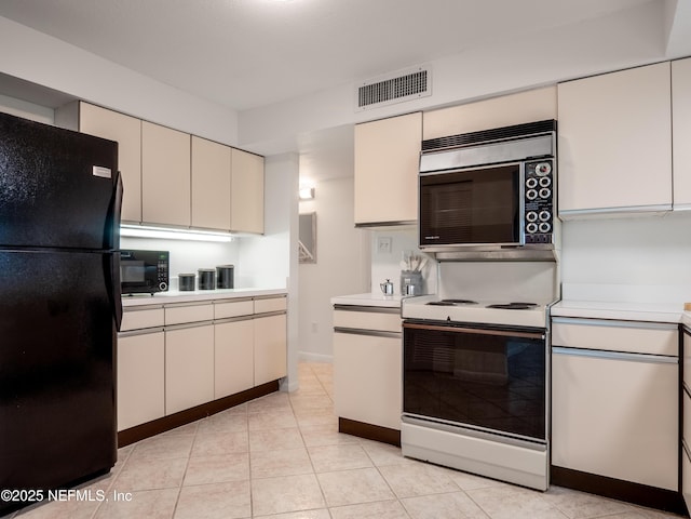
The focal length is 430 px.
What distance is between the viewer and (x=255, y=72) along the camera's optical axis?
2.95 metres

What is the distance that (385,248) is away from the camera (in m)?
3.35

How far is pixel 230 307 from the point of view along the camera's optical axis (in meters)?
3.34

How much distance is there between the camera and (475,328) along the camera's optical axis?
7.52 feet

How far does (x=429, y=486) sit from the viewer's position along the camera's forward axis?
7.17 ft

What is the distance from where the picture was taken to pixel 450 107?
8.98ft

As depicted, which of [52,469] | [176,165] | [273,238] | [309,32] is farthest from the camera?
[273,238]

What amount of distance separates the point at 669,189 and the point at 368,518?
6.93 feet

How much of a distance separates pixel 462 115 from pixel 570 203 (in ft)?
2.78

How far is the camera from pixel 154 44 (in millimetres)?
2562

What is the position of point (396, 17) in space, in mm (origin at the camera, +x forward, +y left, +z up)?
(2293, -272, 1279)

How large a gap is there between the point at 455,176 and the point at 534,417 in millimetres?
1357

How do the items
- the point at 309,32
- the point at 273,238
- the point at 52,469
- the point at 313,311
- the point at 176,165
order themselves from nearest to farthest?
the point at 52,469, the point at 309,32, the point at 176,165, the point at 273,238, the point at 313,311

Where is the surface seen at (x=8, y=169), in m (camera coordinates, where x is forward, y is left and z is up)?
(1.88, 1.47, 0.39)

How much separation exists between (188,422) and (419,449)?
64.7 inches

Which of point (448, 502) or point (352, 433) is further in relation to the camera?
point (352, 433)

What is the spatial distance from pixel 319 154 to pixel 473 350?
2396 mm

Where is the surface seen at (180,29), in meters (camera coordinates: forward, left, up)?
(2.40, 0.91, 1.27)

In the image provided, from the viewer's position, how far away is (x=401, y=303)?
2623 mm

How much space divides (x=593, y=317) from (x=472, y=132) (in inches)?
49.1

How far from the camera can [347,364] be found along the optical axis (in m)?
2.85

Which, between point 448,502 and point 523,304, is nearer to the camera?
point 448,502

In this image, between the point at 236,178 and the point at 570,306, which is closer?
the point at 570,306
